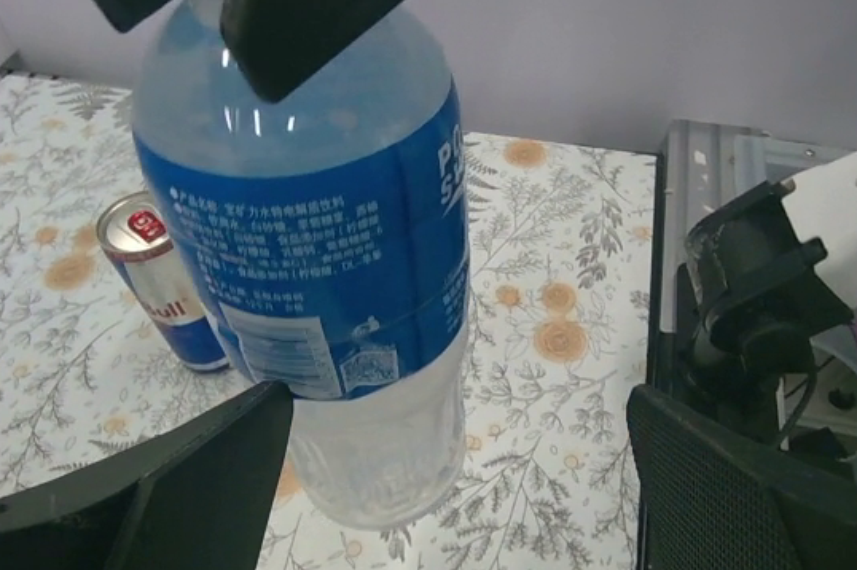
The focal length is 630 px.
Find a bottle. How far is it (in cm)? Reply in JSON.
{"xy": [311, 207], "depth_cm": 9.9}
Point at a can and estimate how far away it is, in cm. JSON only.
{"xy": [134, 239], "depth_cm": 35.1}
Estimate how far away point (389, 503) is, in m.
0.201
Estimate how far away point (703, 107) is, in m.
0.602
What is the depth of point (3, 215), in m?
0.553
